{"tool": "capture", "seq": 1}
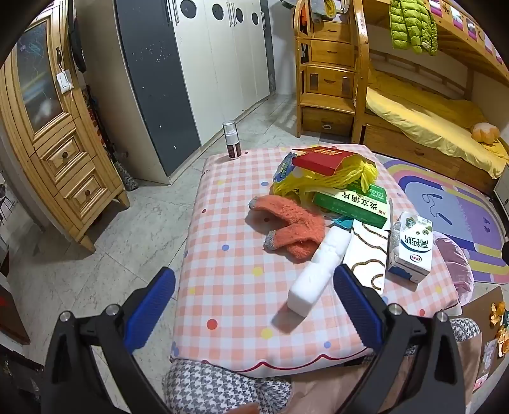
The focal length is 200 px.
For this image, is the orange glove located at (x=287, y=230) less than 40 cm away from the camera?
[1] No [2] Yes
2

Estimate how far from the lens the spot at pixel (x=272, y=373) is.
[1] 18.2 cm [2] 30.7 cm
1

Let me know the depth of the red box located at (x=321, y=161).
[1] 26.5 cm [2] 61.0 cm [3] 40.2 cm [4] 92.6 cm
1

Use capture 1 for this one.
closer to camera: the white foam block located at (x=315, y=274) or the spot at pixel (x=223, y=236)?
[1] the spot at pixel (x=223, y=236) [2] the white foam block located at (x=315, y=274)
2

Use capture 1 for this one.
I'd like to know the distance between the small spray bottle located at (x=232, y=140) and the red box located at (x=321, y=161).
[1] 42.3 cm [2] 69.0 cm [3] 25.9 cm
3

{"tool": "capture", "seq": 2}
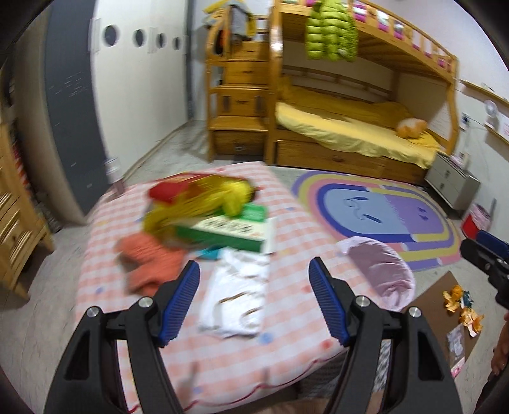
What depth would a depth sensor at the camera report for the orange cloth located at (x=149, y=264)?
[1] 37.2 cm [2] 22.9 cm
2

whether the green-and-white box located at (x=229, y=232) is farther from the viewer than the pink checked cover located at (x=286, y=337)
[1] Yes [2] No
1

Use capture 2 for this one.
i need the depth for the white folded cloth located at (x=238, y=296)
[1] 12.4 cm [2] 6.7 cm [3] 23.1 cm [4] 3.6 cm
3

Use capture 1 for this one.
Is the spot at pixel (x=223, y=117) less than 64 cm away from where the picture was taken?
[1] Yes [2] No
2

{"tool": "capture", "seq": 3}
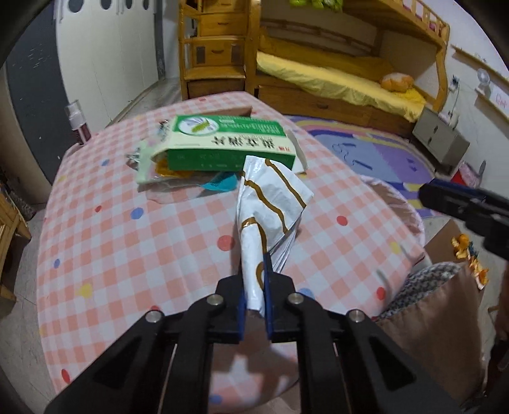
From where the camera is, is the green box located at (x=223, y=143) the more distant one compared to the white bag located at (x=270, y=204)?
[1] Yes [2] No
1

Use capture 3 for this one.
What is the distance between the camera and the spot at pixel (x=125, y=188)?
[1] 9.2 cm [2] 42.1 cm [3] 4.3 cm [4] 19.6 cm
4

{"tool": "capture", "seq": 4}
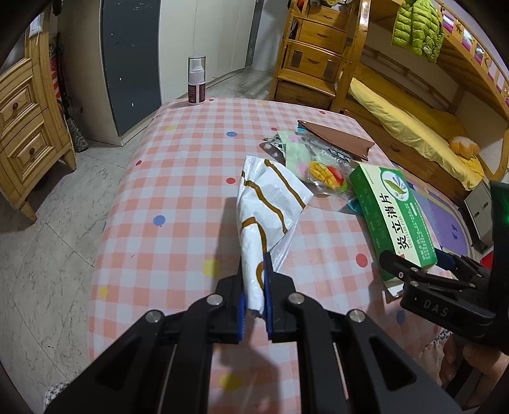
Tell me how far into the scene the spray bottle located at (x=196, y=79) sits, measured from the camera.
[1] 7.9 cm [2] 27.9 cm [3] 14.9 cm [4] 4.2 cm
2

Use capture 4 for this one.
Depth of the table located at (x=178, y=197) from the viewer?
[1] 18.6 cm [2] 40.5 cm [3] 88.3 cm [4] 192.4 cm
1

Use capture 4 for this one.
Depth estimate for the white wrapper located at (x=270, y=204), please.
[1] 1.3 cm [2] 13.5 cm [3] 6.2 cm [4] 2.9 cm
2

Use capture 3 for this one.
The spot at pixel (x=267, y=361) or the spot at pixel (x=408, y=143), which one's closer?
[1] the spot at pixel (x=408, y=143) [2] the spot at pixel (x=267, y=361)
2

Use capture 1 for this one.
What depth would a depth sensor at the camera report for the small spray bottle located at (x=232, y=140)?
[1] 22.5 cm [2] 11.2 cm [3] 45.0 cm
3

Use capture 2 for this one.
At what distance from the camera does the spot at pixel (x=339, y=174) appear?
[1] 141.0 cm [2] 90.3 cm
1

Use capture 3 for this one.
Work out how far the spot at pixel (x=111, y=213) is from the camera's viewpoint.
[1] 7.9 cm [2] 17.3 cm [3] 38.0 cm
2

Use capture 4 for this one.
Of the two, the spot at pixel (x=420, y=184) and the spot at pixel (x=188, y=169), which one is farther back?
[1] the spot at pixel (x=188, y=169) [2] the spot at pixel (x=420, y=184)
2

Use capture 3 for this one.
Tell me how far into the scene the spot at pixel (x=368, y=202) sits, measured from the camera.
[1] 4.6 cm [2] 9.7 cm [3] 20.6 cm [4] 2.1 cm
3

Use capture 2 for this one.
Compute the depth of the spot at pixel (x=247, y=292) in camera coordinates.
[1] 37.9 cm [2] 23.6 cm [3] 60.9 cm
2

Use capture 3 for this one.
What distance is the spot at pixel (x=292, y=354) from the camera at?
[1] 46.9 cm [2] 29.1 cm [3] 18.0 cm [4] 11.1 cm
4

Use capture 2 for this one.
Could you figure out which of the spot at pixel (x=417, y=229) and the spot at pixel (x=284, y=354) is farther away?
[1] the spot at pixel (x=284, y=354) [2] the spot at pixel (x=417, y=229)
2

